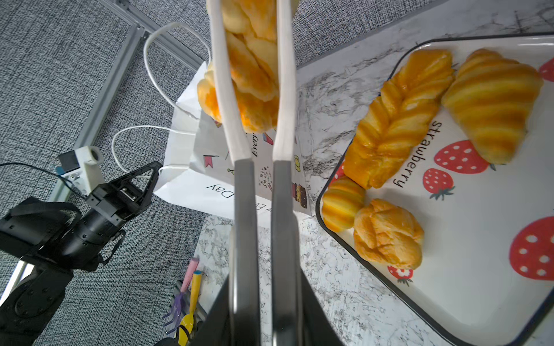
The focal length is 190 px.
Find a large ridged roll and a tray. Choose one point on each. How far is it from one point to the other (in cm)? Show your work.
Large ridged roll: at (393, 127), depth: about 30.8 cm
Tray: at (483, 306), depth: about 21.1 cm
Offset across the image: about 20.4 cm
Depth offset = 30.8 - 21.1 = 9.7 cm
Total distance = sqrt(offset across the image^2 + depth offset^2) = sqrt(20.4^2 + 9.7^2) = 22.6 cm
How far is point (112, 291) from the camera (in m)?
0.584
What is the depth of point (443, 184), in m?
0.267
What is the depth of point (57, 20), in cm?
51.4
